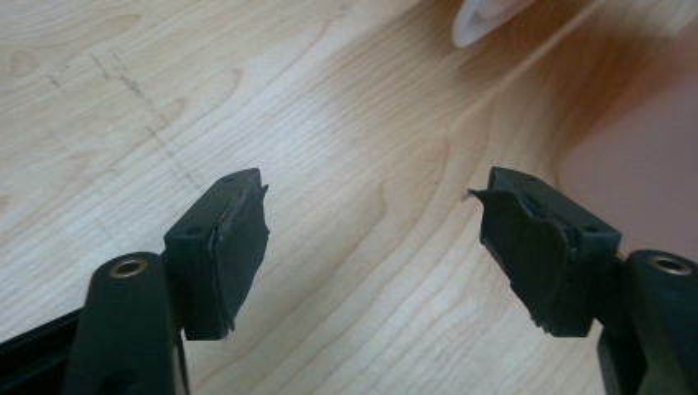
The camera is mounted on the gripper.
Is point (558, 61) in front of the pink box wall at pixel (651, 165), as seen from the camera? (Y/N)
N
